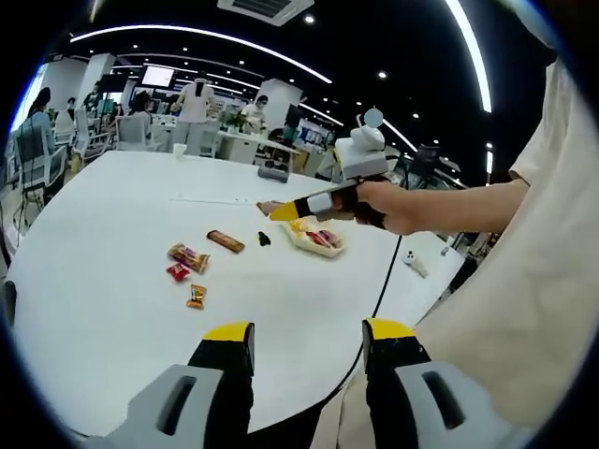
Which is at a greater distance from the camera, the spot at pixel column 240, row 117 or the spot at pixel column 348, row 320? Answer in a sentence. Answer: Out of the spot at pixel column 240, row 117 and the spot at pixel column 348, row 320, the one further from the camera is the spot at pixel column 240, row 117.
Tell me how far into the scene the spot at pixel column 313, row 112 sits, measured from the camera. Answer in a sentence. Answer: In camera coordinates, the spot at pixel column 313, row 112 has a depth of 529.0 cm.
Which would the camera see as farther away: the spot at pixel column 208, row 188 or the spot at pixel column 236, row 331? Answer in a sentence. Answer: When the spot at pixel column 208, row 188 and the spot at pixel column 236, row 331 are compared by camera distance, the farther is the spot at pixel column 208, row 188.
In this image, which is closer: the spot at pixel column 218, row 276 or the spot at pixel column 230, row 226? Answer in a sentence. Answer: Of the spot at pixel column 218, row 276 and the spot at pixel column 230, row 226, nearest the camera position is the spot at pixel column 218, row 276.
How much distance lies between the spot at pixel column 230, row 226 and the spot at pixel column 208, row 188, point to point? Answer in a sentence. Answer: The spot at pixel column 208, row 188 lies at a distance from the spot at pixel column 230, row 226 of about 26.0 cm.
